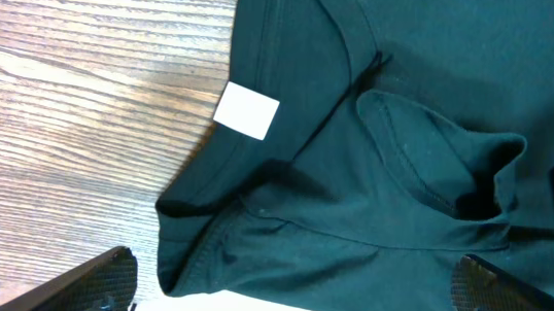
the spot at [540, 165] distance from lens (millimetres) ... 238
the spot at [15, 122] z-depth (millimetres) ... 217
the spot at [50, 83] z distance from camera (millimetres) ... 210
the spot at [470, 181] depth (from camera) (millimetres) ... 237
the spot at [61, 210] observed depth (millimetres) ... 237
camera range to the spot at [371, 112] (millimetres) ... 219
